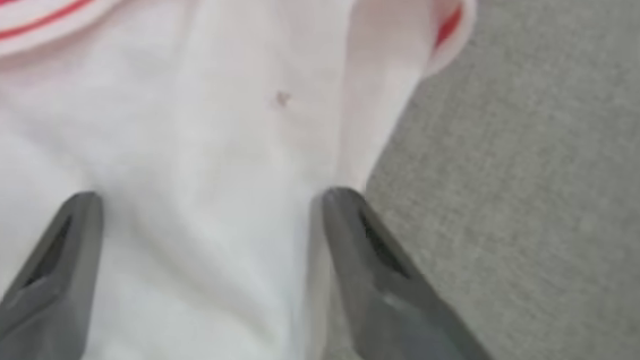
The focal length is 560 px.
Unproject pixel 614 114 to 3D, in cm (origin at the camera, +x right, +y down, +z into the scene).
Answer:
(7.5, -1.7, 15.7)

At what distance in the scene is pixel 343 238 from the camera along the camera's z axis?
0.09 metres

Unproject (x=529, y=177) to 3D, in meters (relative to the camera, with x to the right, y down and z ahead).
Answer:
(0.050, -0.001, 0.147)

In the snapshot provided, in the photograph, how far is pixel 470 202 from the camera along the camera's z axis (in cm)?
14.2

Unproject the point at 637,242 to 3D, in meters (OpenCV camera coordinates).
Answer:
(0.076, 0.015, 0.151)

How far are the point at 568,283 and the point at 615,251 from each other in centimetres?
1.6

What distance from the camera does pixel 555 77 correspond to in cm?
15.5

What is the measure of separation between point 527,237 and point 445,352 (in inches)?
3.05

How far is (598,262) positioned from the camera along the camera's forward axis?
0.482ft

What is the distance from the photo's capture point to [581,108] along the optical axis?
0.508ft

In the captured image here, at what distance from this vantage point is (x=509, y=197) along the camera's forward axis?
144 millimetres

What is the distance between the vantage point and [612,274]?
0.15 metres

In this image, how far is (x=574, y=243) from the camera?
0.15 metres

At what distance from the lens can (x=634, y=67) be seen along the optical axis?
0.532ft
